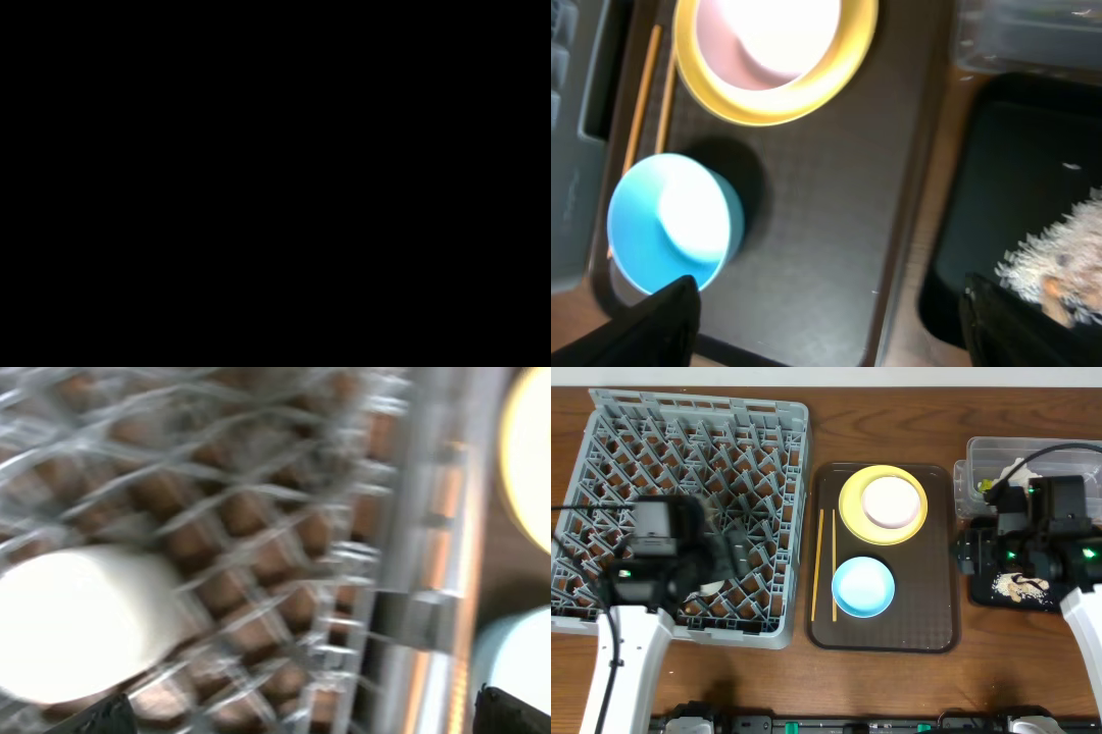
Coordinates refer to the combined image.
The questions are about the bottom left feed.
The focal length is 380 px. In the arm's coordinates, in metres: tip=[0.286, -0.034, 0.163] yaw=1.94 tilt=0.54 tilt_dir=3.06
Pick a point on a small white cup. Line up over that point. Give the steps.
Small white cup: pixel (75, 624)
Spot straight below the gripper: (234, 631)
Gap right in the image: about -0.070 m
Gap up in the image: about 0.015 m
Image right, in the arm's axes = (cos(yaw), sin(yaw)) = (cos(1.94), sin(1.94)) = (-0.361, 0.933)
Image up, in the arm's axes = (-sin(yaw), cos(yaw)) = (-0.933, -0.361)
Move = gap right * image right + gap up * image up = -0.070 * (-0.361, 0.933) + 0.015 * (-0.933, -0.361) = (0.011, -0.071) m
Goal = tip + move = (0.286, -0.034) + (0.011, -0.071) = (0.297, -0.105) m
Length of the move = sqrt(0.011^2 + (-0.071)^2) = 0.072 m
Lined up to begin with (within 0.02 m)? 0.072 >= 0.02, so no
